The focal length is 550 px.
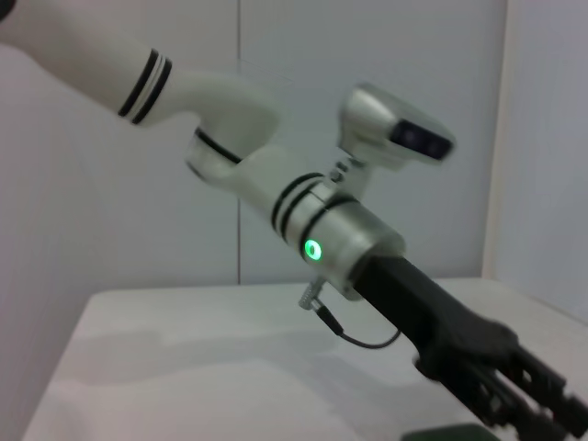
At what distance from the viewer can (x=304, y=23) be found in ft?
2.460

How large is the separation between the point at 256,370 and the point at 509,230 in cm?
48.9

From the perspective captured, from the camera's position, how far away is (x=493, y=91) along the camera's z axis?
2.736ft

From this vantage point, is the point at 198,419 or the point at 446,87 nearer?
the point at 198,419

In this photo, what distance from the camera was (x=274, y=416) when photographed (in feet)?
1.491

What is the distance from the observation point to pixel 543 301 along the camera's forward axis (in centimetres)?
78.6

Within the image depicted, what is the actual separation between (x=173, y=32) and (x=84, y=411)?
469 mm

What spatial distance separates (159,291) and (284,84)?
1.063 feet

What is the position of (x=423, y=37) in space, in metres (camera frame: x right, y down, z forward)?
(0.173, -0.261, 0.789)

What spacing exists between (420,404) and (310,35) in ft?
1.638

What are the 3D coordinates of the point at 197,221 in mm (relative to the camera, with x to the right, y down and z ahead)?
(-144, 0, 774)

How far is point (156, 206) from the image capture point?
75.6 centimetres

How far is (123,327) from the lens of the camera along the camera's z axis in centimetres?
60.7

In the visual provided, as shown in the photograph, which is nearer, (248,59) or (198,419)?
(198,419)

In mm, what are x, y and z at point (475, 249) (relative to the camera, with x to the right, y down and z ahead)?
(278, 43, 886)

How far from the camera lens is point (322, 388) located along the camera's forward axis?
0.505 meters

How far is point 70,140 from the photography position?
70.8 centimetres

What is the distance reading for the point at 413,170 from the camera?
832 mm

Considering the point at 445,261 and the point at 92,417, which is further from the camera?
the point at 445,261

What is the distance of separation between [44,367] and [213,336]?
0.286 meters

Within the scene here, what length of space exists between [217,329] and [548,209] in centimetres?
47.5
